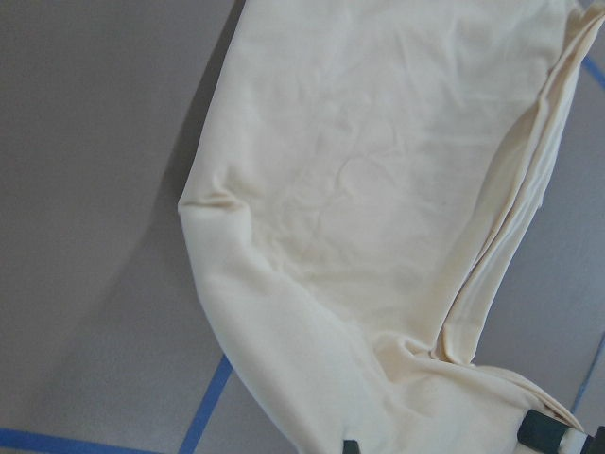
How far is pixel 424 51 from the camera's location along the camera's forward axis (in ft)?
0.965

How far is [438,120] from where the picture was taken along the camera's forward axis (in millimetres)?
311

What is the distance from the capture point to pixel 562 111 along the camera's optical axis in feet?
1.137

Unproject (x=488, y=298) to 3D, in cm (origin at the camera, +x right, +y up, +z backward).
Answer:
(14.9, -5.5, -35.3)

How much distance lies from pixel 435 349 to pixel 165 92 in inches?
10.20

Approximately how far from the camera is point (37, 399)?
234 mm

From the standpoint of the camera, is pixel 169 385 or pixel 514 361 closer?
pixel 169 385

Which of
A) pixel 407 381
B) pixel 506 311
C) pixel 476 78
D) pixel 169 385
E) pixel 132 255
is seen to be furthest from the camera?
pixel 506 311

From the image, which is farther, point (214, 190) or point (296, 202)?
point (296, 202)

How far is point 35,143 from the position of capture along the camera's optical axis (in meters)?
0.212

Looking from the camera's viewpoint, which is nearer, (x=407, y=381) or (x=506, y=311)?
(x=407, y=381)

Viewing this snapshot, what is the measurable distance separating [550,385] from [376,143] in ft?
1.044

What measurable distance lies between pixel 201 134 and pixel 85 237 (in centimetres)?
8.2

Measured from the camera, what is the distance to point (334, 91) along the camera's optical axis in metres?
0.272

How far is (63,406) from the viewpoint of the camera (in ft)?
0.788

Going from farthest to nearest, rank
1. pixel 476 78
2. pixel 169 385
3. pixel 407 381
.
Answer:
pixel 476 78, pixel 407 381, pixel 169 385

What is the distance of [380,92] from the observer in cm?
28.6

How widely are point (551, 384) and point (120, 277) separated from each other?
412mm

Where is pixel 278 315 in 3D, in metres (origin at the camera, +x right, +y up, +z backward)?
(-0.014, -0.049, -0.254)

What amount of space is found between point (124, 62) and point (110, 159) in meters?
0.049

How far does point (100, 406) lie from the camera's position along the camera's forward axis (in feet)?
0.816

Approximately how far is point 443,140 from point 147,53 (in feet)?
0.665

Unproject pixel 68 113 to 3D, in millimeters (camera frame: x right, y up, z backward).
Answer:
(-115, 57, -216)
